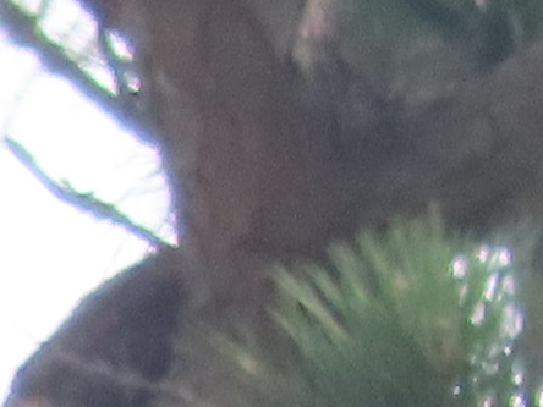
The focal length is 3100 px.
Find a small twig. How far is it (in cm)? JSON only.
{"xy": [83, 197], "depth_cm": 334.9}
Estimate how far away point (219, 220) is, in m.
2.79
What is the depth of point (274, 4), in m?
2.71
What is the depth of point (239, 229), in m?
2.79
